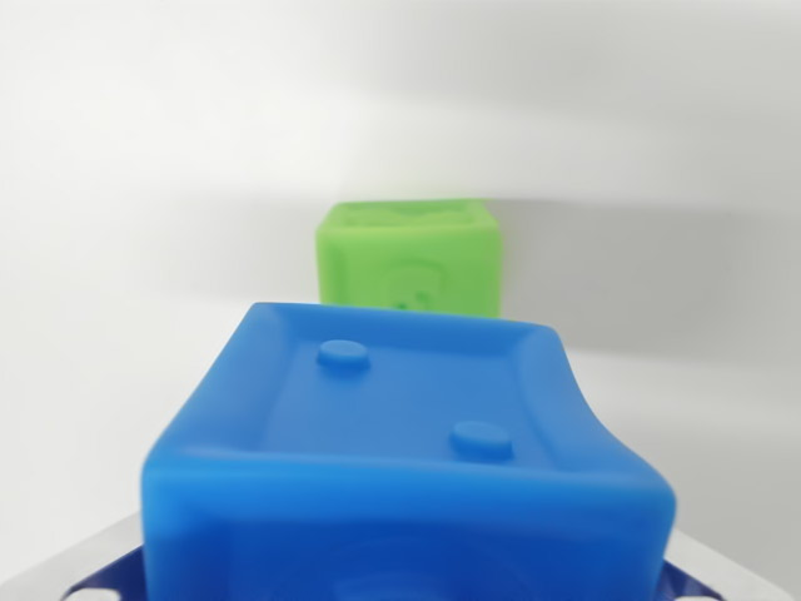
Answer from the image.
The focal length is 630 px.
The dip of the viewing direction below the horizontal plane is 73 degrees.
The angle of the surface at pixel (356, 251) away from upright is 85 degrees.
